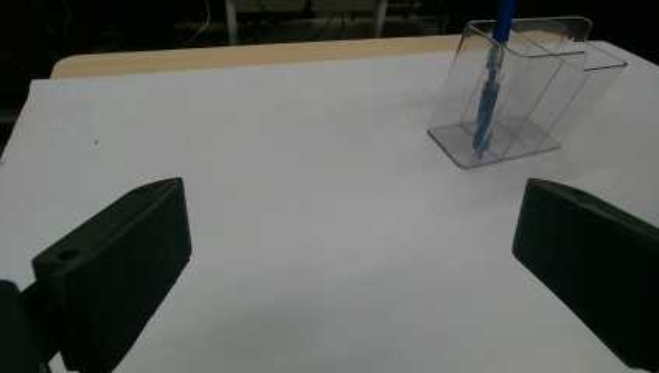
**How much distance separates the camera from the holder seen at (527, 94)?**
24.6 centimetres

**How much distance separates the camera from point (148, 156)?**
26.1 centimetres

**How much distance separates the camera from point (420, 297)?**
20.2 centimetres

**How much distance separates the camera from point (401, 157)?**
29.3 centimetres

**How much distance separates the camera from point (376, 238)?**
23.0 centimetres

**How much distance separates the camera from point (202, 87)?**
33.7 centimetres

